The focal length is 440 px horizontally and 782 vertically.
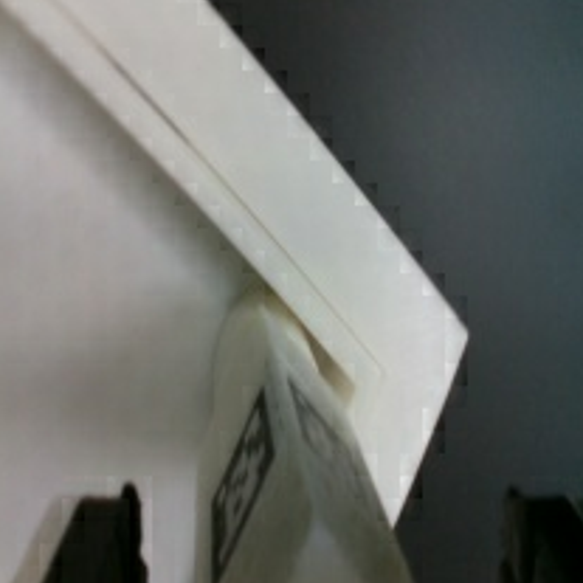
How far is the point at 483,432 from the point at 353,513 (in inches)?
4.61

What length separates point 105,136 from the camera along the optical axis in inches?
5.44

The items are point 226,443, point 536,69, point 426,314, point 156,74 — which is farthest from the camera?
point 536,69

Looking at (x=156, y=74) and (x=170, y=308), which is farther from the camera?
(x=170, y=308)

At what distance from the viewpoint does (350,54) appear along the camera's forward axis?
0.150m

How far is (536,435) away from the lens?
18.2cm

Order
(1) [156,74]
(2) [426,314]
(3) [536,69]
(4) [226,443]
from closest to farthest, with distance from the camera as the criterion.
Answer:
(4) [226,443] < (1) [156,74] < (2) [426,314] < (3) [536,69]

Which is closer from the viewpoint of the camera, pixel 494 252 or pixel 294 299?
pixel 294 299

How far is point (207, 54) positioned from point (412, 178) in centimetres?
8.0

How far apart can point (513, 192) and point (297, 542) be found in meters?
0.136

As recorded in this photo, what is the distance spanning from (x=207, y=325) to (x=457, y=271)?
0.305ft

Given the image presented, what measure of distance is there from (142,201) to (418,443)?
3.83 inches

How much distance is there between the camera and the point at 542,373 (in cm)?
17.8

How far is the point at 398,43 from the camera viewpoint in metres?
0.153

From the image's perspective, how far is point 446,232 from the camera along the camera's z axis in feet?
0.538

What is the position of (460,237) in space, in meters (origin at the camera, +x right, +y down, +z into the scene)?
(0.063, -0.011, 0.165)

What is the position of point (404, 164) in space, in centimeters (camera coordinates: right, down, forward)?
(4.0, -2.5, 15.8)

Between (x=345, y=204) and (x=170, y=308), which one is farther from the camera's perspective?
(x=170, y=308)

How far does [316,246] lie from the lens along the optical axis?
0.127 metres

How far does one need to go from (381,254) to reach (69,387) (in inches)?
4.04

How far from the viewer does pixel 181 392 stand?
0.152 metres

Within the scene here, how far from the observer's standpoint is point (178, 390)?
0.152 meters

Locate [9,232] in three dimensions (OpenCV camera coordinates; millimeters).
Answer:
(-86, -10, 137)
